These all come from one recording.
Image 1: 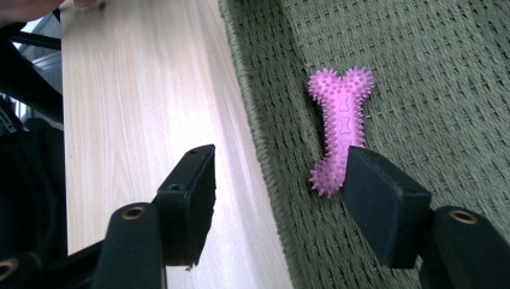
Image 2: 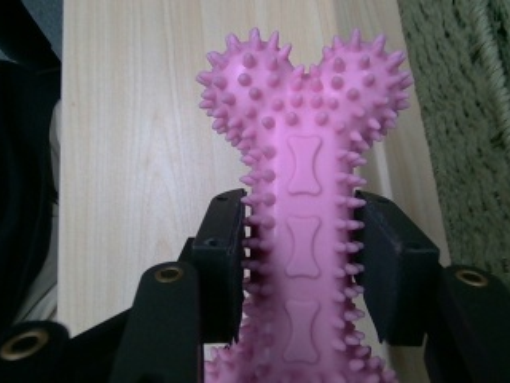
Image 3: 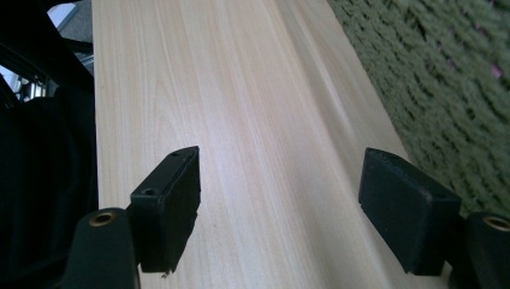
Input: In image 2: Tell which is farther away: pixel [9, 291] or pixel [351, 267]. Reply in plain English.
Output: Pixel [9, 291] is further away.
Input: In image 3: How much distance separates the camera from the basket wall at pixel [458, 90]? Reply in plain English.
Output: The basket wall at pixel [458, 90] sits about 11cm away.
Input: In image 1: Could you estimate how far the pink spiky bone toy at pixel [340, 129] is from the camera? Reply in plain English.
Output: Close to 22cm.
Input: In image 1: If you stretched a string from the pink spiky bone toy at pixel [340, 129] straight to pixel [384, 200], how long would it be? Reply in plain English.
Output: Around 15cm, point to point.
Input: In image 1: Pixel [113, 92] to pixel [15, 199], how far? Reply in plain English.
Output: I'd say 21cm.
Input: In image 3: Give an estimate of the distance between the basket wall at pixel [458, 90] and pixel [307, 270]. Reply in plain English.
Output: My estimate is 13cm.
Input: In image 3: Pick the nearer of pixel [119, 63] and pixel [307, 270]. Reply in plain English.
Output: Pixel [307, 270], I think.
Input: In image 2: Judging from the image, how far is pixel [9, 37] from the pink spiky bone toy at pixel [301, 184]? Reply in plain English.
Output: 55cm
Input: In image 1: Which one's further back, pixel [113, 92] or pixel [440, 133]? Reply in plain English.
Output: Pixel [113, 92] is the farther one.
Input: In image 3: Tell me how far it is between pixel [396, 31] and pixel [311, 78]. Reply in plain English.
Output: Around 8cm, point to point.
